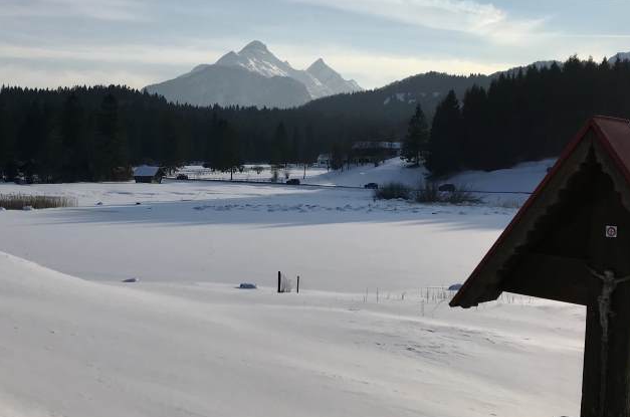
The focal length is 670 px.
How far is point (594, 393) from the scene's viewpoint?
3972 mm

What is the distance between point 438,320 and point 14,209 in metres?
46.4

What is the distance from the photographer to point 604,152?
3.74 m

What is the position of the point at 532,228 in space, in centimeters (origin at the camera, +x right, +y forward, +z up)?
(133, 410, -12)

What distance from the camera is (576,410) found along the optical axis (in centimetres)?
948

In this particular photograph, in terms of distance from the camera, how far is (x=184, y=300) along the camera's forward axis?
1653 centimetres

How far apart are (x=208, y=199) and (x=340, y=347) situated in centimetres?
5738

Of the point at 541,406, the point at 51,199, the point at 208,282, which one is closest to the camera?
the point at 541,406

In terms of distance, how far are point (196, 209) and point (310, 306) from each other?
41462mm

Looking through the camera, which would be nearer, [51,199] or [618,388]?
[618,388]

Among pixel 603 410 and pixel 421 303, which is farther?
pixel 421 303

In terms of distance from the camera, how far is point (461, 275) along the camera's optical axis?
25.4m

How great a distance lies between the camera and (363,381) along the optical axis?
10.3 metres

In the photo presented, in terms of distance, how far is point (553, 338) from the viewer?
47.4ft

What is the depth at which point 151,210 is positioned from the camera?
5509cm

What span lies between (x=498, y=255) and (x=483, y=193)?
74.0 m

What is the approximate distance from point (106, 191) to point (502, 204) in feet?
143

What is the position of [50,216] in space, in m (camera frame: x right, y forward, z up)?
(-18.42, 47.19, -0.54)

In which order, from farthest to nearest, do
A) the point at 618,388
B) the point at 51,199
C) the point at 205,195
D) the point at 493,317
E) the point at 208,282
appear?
the point at 205,195, the point at 51,199, the point at 208,282, the point at 493,317, the point at 618,388

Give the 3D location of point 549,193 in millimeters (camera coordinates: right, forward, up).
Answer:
(1386, 3964, 90)

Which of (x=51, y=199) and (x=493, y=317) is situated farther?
(x=51, y=199)

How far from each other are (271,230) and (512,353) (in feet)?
94.8

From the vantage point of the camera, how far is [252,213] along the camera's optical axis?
53.6 meters
